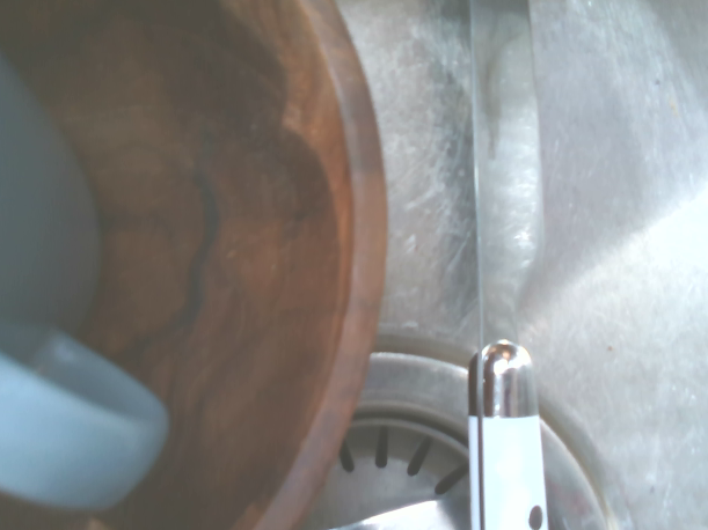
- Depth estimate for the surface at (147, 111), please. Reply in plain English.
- The distance from the camera to the surface at (147, 111) is 15.8 cm.
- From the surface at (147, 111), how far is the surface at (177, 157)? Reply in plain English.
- The actual distance between the surface at (147, 111) and the surface at (177, 157) is close to 1.2 cm.
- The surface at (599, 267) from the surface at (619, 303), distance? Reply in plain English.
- The surface at (619, 303) lies at a distance from the surface at (599, 267) of about 1.0 cm.
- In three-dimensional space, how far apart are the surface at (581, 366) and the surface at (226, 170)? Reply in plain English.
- Measured point to point, the surface at (581, 366) and the surface at (226, 170) are 9.5 cm apart.
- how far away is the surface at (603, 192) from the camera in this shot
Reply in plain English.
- Looking through the camera, the surface at (603, 192) is about 17.2 cm away.
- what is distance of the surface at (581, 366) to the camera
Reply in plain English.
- The z-distance from the camera to the surface at (581, 366) is 16.8 cm.
